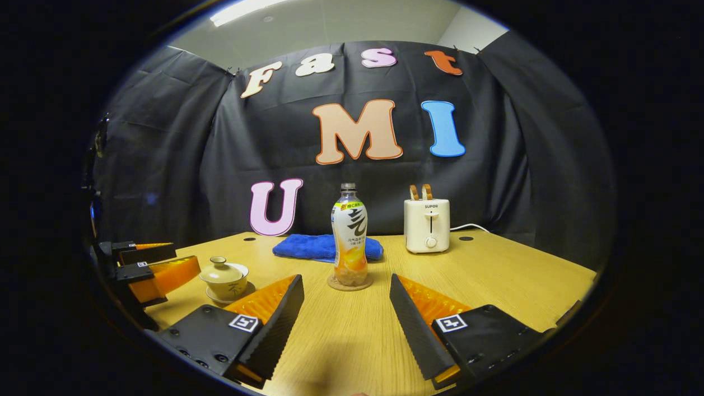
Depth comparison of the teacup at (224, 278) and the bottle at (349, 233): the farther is the bottle.
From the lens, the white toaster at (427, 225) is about 496 mm away.
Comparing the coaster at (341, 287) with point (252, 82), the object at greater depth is point (252, 82).
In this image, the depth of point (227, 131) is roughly 848 mm.
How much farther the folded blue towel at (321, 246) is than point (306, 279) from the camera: 168 mm.
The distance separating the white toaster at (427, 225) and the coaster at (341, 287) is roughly 325 mm.
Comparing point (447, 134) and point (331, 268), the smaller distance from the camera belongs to point (331, 268).
